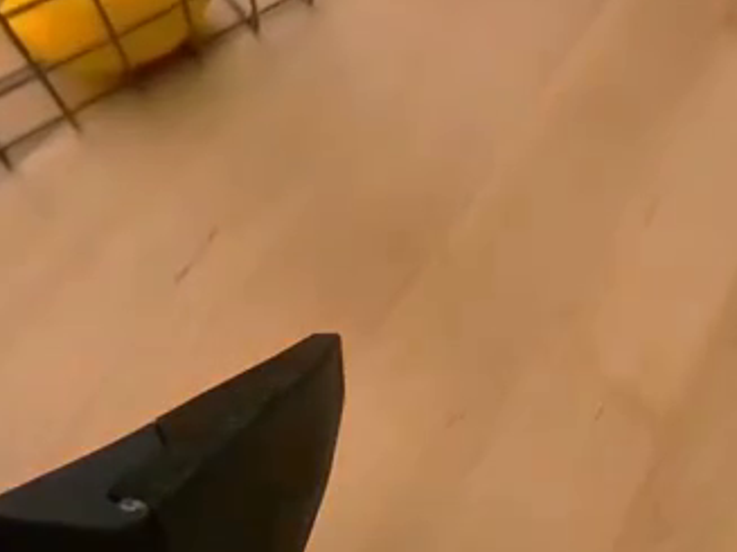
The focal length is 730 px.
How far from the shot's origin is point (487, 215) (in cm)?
25.7

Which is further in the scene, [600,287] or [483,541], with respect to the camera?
[600,287]

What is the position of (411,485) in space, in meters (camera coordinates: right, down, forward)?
(0.013, 0.063, 0.222)

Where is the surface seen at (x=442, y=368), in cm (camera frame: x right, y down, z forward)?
(2.4, 3.0, 23.6)

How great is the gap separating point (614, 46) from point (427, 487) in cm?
18.9

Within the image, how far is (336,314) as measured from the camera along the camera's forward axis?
0.24m

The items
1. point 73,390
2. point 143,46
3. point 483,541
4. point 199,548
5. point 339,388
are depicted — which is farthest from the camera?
point 143,46

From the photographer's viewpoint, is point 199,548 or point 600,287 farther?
point 600,287

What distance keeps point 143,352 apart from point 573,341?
0.454ft

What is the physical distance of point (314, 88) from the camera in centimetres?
28.1

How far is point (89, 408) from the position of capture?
0.24 m

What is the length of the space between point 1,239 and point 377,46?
0.15 m

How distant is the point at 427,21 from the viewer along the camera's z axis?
0.959ft

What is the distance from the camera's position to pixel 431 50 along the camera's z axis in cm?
28.7

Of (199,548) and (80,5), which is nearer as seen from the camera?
(199,548)

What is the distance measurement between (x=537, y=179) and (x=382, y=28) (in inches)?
3.57

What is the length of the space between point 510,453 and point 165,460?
0.17m

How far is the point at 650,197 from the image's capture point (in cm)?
25.7

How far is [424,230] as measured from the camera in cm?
25.5

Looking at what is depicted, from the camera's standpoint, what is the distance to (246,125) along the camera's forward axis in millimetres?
275

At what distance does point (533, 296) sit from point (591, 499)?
68mm

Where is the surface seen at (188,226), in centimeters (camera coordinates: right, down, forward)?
(-6.1, -1.7, 26.0)

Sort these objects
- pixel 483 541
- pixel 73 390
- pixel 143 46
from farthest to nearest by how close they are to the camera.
pixel 143 46 > pixel 73 390 > pixel 483 541
